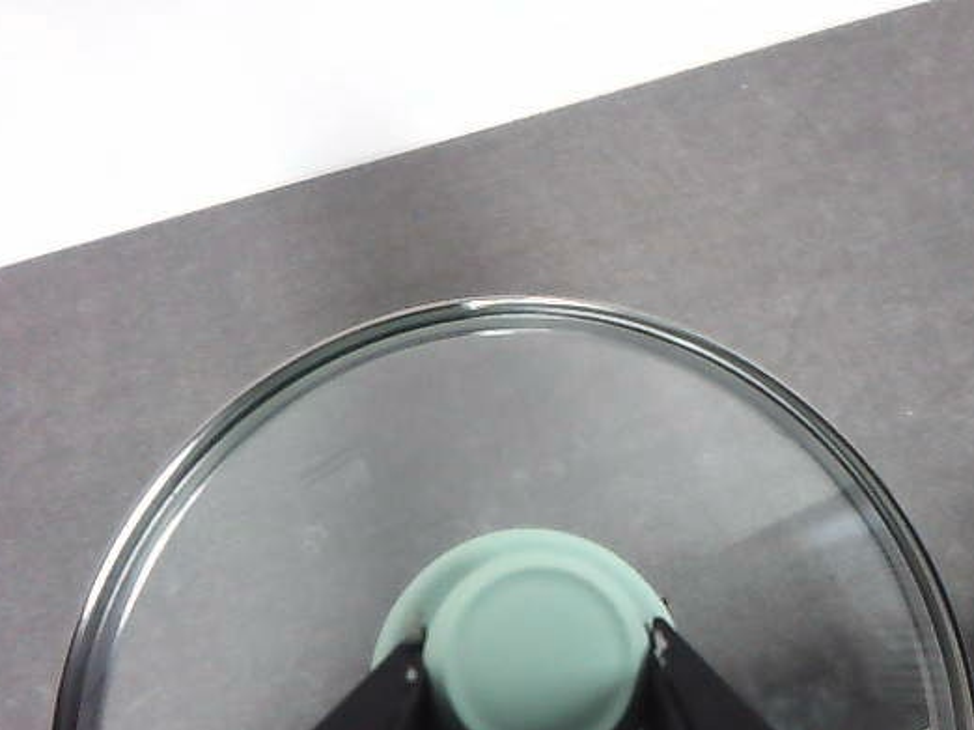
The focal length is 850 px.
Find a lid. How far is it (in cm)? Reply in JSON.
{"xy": [642, 480], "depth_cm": 37.2}
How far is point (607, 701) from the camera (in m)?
0.10
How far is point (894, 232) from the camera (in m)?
0.46
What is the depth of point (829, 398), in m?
0.42
